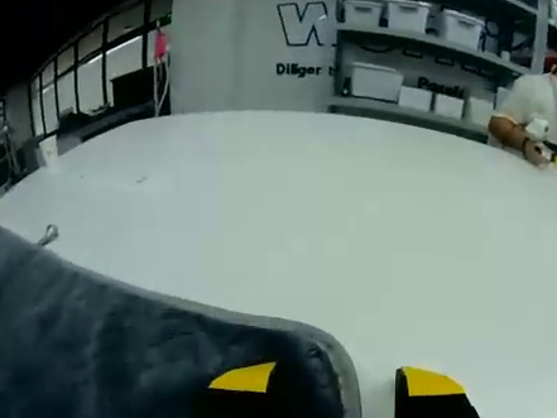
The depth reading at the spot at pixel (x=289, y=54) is 2210 millimeters.
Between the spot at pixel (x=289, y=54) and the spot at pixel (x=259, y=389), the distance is 2613 millimeters.
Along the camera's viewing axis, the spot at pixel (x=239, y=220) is 245 millimeters out.
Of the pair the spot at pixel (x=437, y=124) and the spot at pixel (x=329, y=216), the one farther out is the spot at pixel (x=437, y=124).
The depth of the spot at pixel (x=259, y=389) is 80 millimeters.
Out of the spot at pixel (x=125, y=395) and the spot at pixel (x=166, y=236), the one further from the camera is the spot at pixel (x=166, y=236).
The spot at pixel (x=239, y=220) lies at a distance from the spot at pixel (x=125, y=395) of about 176 millimeters.
